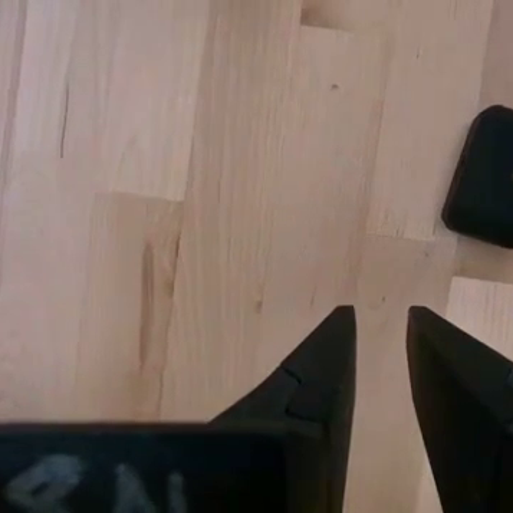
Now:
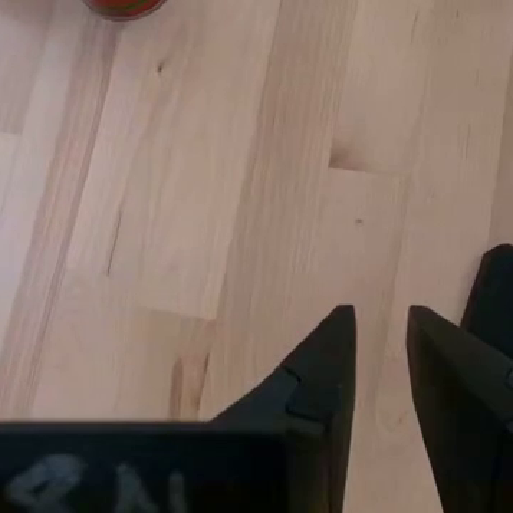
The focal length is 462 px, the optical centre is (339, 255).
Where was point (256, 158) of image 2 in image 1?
[217, 16]
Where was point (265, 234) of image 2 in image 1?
[232, 104]
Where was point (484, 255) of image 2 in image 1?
[475, 118]
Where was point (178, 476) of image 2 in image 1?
on the gripper
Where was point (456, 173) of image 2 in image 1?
[443, 27]
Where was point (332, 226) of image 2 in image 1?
[306, 92]
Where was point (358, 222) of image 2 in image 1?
[335, 86]
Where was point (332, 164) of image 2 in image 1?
[304, 20]
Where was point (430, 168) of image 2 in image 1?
[414, 23]
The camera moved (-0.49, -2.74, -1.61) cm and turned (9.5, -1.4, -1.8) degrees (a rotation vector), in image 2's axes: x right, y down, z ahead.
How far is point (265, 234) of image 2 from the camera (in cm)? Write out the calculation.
Same point in image 1: (232, 104)
Lens distortion: small
Without the rotation = (232, 104) rotated by (-9.5, 1.4, 1.8) degrees = (251, 183)
Parallax in y = 183 − 234 = -51 px
Pixels from centre = 183 − 255 = -72 px
Depth = (focal length × move down − pixels from centre × move ahead) ÷ parallax = (462 × (-2.74) − (-72) × (-1.61)) ÷ (-51) = (-1265.88 − 115.92) ÷ (-51) = -1381.8 ÷ (-51) = 27.1 cm
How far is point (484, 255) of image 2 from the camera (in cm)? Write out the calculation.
Same point in image 1: (475, 118)
Lens distortion: small
Without the rotation = (475, 118) rotated by (-9.5, 1.4, 1.8) degrees = (486, 202)
Parallax in y = 202 − 255 = -53 px
Pixels from centre = 202 − 255 = -53 px
Depth = (focal length × move down − pixels from centre × move ahead) ÷ parallax = (462 × (-2.74) − (-53) × (-1.61)) ÷ (-53) = (-1265.88 − 85.33) ÷ (-53) = -1351.21 ÷ (-53) = 25.5 cm
